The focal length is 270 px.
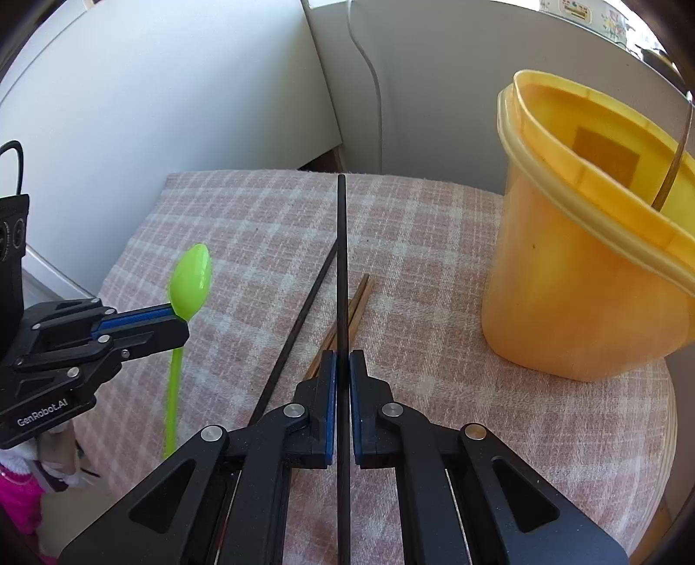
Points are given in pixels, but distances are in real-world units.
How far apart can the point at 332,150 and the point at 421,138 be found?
0.843 feet

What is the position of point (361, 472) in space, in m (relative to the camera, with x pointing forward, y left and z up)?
(0.128, -0.010, -0.106)

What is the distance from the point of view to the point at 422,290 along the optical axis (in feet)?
0.58

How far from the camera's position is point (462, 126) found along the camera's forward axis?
0.826ft

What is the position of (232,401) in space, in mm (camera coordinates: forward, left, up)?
(164, 78, -79)

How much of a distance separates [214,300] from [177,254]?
9.3cm

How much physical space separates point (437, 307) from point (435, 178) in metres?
0.27

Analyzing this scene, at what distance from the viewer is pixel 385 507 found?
11.4 centimetres

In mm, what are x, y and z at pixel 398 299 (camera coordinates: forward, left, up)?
(177, -37, -7)

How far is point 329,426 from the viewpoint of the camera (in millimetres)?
74

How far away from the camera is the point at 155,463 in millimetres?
146

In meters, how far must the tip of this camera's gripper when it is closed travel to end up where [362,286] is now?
0.07

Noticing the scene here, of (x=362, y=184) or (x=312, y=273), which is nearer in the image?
(x=312, y=273)

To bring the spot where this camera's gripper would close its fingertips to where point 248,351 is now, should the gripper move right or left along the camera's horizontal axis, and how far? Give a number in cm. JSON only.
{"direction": "left", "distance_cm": 6.9}

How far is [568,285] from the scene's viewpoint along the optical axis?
0.06 metres

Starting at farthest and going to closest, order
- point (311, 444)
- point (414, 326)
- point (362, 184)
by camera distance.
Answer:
point (362, 184)
point (414, 326)
point (311, 444)

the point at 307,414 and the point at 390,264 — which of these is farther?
the point at 390,264

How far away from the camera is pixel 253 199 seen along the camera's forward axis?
0.26 metres

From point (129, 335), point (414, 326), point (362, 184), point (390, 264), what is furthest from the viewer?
point (362, 184)

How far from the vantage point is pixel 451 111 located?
24.8 centimetres

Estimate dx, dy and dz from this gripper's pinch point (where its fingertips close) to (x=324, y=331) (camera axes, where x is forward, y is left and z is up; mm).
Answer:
(47, 13, 8)

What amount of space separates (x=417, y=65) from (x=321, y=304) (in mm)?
302

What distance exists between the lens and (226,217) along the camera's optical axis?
256 mm

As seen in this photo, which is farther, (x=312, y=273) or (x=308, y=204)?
(x=308, y=204)

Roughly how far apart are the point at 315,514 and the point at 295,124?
1.751 feet

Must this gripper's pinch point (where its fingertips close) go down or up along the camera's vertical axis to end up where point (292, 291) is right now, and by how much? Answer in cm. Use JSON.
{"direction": "up", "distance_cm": 3.4}

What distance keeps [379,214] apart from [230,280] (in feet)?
0.45
